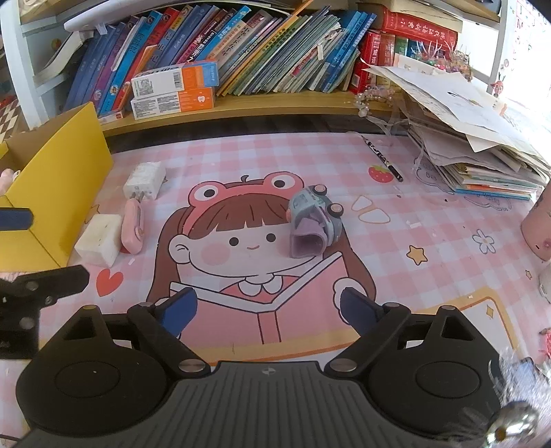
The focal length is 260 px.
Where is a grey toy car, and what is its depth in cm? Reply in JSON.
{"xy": [314, 218], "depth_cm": 22.5}
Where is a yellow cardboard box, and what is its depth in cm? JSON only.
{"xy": [64, 159], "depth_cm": 23.1}
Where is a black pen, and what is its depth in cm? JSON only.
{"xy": [393, 170], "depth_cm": 33.4}
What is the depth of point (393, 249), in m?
0.246
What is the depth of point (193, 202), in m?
0.296
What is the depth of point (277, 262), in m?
0.239
